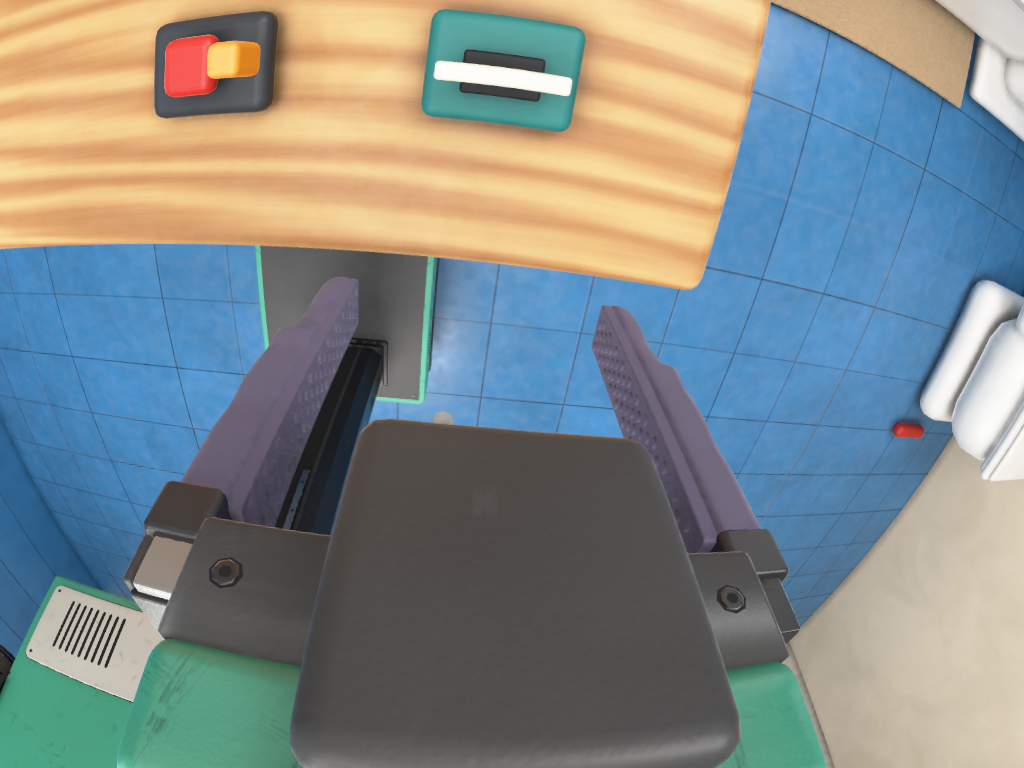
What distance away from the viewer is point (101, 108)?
32.2cm

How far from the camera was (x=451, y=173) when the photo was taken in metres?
0.403

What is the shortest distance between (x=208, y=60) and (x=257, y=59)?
1.56 inches

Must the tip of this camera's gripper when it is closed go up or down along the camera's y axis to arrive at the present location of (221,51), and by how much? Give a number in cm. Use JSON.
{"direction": "up", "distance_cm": 19.3}

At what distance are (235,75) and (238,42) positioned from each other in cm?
2.3

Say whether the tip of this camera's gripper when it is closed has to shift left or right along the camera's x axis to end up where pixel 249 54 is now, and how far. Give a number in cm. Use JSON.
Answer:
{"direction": "left", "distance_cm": 16.7}

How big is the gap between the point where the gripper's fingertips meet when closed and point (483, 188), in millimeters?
286

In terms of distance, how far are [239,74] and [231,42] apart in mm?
24

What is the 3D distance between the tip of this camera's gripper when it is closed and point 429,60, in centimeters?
27.6

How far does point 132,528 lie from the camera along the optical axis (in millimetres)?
1828

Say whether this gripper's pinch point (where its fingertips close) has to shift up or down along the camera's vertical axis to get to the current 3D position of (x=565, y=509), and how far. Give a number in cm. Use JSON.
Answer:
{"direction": "down", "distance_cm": 3.5}

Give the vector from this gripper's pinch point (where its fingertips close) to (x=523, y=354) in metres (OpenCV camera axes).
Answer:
(0.044, -0.059, 1.250)

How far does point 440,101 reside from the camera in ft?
1.116

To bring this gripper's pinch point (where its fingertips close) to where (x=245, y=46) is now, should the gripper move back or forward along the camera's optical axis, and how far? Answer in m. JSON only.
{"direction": "forward", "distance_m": 0.082}

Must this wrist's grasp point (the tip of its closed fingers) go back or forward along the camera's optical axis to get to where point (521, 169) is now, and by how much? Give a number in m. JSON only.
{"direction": "forward", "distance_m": 0.238}

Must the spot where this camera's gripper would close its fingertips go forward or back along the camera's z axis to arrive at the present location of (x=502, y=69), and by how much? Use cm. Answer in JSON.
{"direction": "forward", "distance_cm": 13.1}

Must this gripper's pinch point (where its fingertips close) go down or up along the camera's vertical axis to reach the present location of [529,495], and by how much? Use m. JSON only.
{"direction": "down", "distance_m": 0.034}

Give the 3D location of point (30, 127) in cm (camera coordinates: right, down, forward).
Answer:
(-52.0, -27.7, 31.1)

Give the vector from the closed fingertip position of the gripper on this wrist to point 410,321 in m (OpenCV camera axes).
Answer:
(-0.210, -0.112, 0.907)

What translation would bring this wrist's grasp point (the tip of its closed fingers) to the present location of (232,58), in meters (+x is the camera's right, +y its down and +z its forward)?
(-0.171, -0.188, 0.077)
